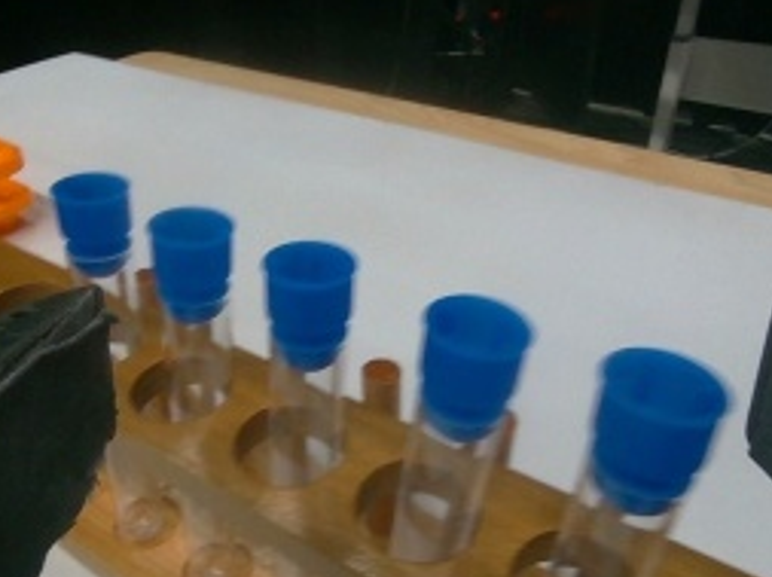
Query: Tell me how wide the test tube at pixel (477, 331) is. A rough figure will do. Tell me briefly.
Result: The test tube at pixel (477, 331) is approximately 13 millimeters in width.
Query: Tell me the actual length of the test tube at pixel (477, 331). A rough figure will do. Tell me briefly.
Result: The physical length of the test tube at pixel (477, 331) comes to roughly 44 millimeters.
